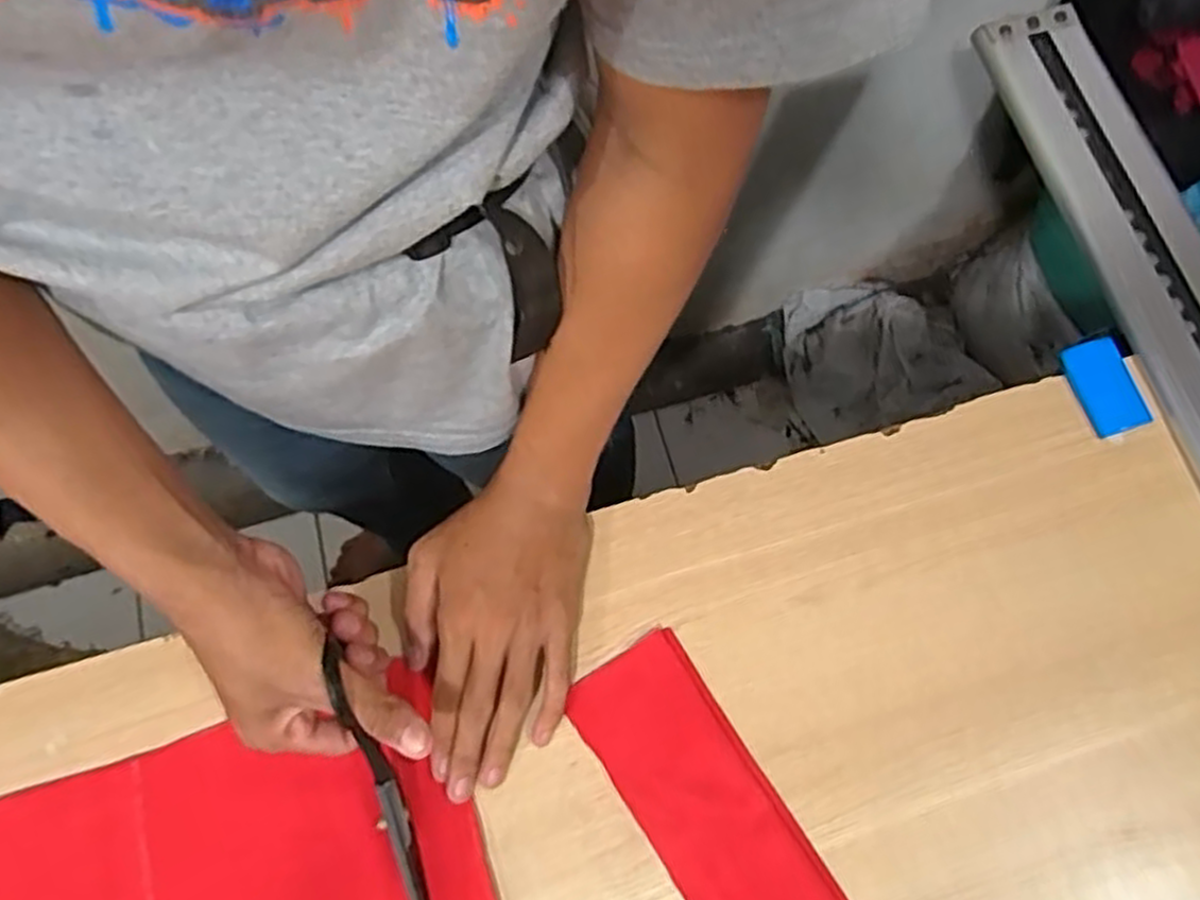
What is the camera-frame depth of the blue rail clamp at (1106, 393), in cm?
57.2
